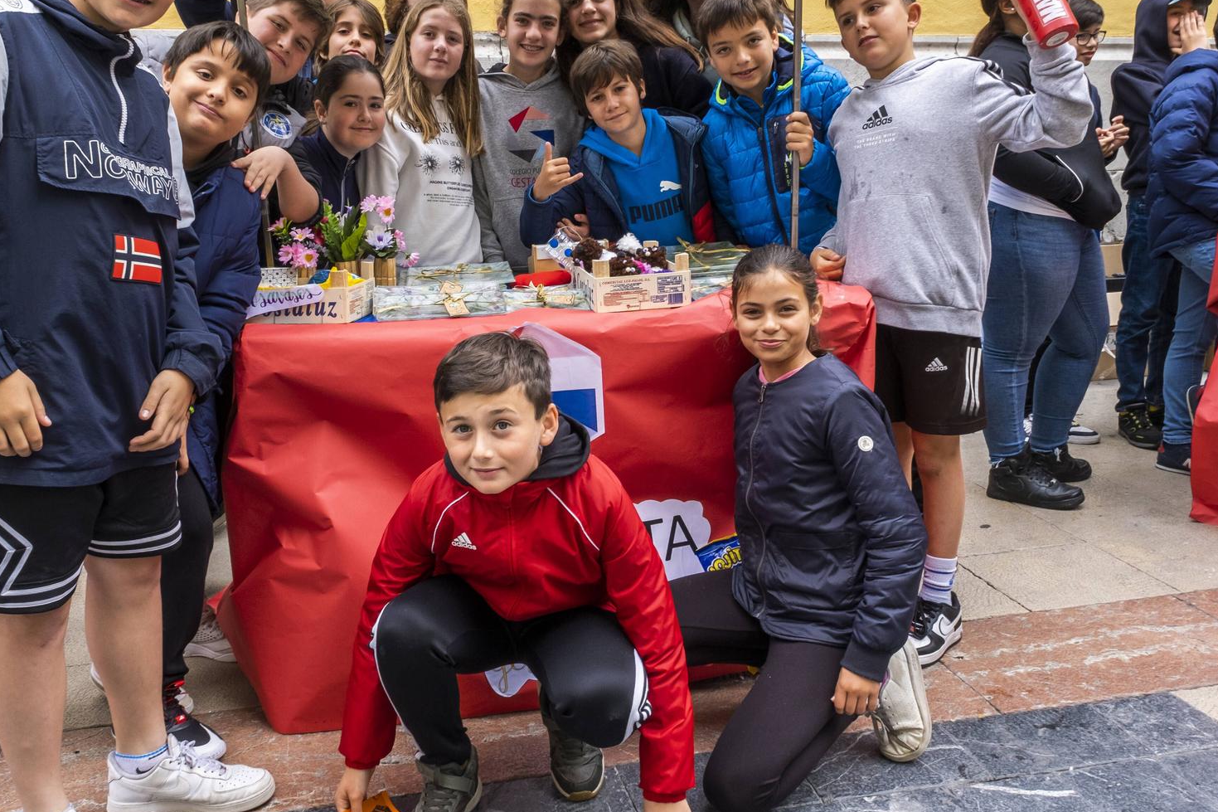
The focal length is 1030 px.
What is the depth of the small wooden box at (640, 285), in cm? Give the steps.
Opposite edges: (576, 286), (690, 272)
Actual size ≈ 29.7 cm
Size in the image = √((690 − 576)² + (286 − 272)²) = 115 px
Distance = focal length × actual size / size in the image = 1030 × 29.7 / 115 = 266.0 cm
